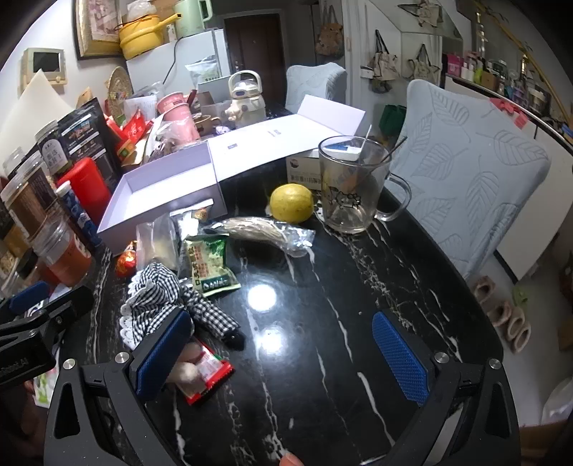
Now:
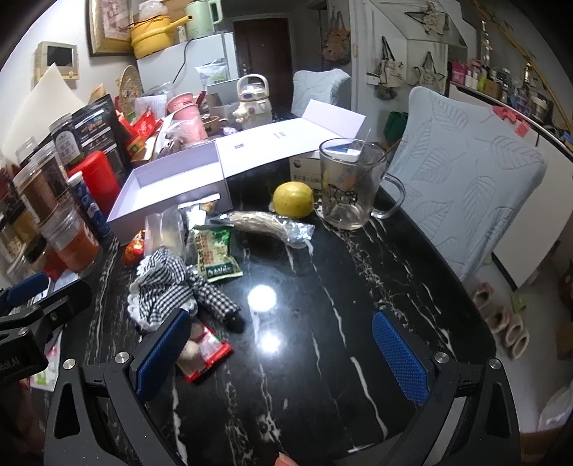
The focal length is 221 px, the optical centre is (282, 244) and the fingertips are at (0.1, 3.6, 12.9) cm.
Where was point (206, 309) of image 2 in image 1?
[203, 326]
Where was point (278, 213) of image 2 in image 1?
[275, 218]
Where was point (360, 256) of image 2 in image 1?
[364, 262]
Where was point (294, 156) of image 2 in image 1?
[291, 155]
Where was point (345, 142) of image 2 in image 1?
[345, 139]
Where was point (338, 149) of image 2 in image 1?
[337, 147]
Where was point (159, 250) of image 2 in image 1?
[151, 265]
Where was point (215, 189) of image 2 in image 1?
[207, 194]
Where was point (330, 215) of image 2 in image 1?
[331, 218]
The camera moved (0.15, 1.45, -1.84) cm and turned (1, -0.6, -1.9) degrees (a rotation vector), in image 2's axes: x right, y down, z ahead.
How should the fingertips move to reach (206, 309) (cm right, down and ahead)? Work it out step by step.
Match in image 1: (203, 326)
Lens distortion: too large to triangulate
Depth ≈ 23.5 cm
Right of the camera ≈ -8.7 cm
Down from the camera ≈ 7.4 cm
Offset = (right, down, depth) - fingertips = (-8.7, 7.4, 23.5) - (0.1, 3.6, 12.9) = (-8.8, 3.8, 10.6) cm
Between the fingers? no
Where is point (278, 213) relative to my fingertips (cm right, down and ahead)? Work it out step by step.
Match in image 1: (275, 218)
Lens distortion: small
Without the rotation = (275, 218) rotated by (-1, 0.6, 1.9) degrees = (278, 222)
Disparity in y = 222 - 213 = 9 px, too small to triangulate
Depth ≈ 32.1 cm
Right of the camera = (x - centre x) * depth / focal length = (278 - 282) * 32.1 / 221 = -0.6 cm
Down from the camera = (y - centre y) * depth / focal length = (213 - 244) * 32.1 / 221 = -4.5 cm
Offset = (right, down, depth) - fingertips = (-0.6, -4.5, 32.1) - (0.1, 3.6, 12.9) = (-0.7, -8.1, 19.2) cm
Between the fingers? no
